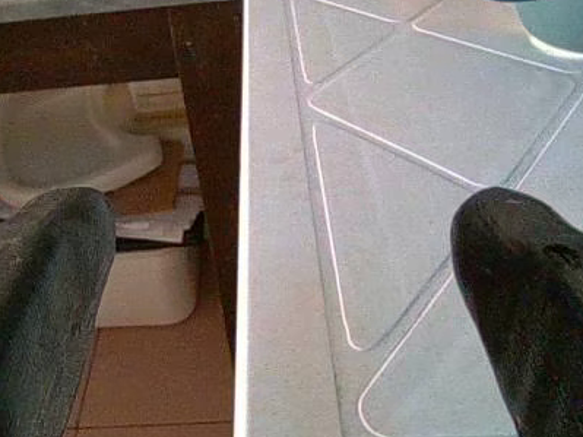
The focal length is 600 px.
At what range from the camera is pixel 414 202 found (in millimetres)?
223

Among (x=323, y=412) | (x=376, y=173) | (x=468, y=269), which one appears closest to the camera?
(x=468, y=269)

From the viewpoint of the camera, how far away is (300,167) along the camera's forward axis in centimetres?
24.5

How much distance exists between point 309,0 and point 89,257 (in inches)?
13.31

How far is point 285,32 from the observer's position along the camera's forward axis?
0.351 m

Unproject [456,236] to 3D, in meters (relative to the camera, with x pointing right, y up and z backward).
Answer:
(0.028, -0.003, -0.104)

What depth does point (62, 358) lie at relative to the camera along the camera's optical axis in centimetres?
7.8

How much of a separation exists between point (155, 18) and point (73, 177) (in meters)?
0.528

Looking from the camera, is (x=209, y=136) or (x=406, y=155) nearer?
(x=406, y=155)

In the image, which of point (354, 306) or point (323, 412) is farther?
point (354, 306)

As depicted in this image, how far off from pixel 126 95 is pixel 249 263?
0.948 m

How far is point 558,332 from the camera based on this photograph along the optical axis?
74 millimetres

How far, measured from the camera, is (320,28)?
0.351 metres

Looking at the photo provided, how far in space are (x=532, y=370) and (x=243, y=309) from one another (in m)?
0.119

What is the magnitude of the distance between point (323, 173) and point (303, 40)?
0.434 feet

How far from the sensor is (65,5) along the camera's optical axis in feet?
1.448

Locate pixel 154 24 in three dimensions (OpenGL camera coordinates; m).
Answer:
(-0.110, 0.156, -0.462)

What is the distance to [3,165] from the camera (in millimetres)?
940

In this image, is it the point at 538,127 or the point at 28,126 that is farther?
the point at 28,126

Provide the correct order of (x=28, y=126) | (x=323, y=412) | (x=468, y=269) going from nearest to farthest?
1. (x=468, y=269)
2. (x=323, y=412)
3. (x=28, y=126)

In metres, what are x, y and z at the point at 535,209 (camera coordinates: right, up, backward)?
(0.037, 0.001, -0.093)

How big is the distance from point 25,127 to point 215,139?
2.019 ft

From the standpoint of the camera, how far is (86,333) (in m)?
0.090
